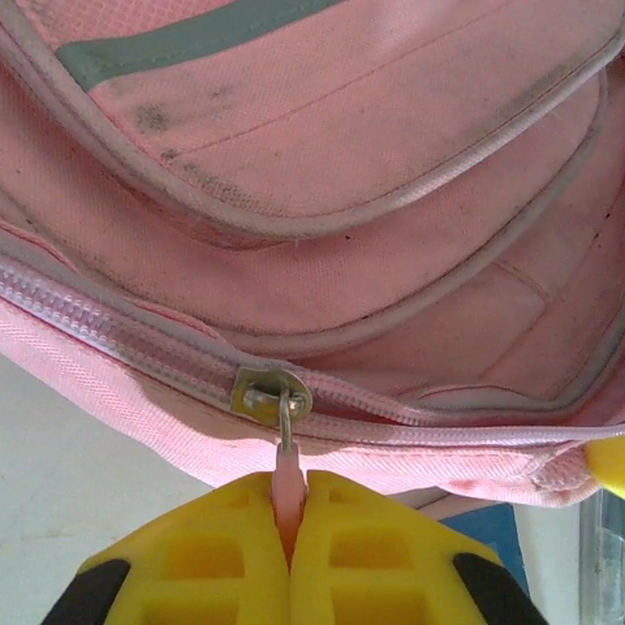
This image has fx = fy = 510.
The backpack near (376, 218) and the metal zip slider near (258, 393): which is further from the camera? The backpack.
